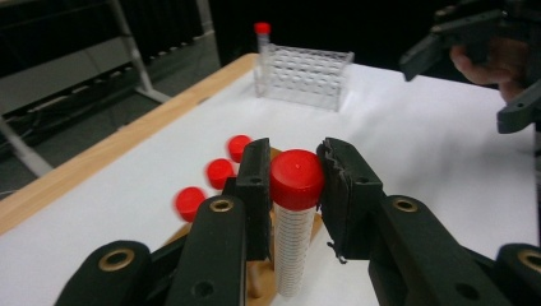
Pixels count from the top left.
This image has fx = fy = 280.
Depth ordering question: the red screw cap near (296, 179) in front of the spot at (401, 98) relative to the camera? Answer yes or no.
Yes
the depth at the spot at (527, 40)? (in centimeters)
About 21.7 centimeters
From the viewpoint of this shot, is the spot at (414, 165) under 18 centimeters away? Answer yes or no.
No
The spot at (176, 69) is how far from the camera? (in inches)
About 84.3 inches
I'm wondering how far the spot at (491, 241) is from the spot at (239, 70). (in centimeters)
About 56.6 centimeters
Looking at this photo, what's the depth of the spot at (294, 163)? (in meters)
About 0.093 meters
